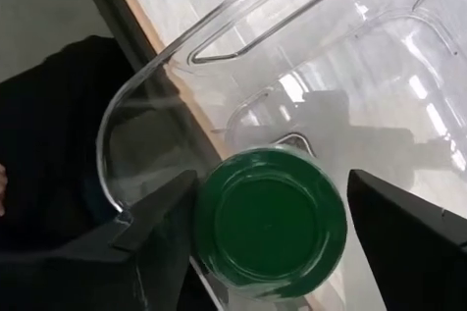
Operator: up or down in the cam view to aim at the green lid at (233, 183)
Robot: up
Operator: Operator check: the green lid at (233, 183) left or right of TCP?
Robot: left
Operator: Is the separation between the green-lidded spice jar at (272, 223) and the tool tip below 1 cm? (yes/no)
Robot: no
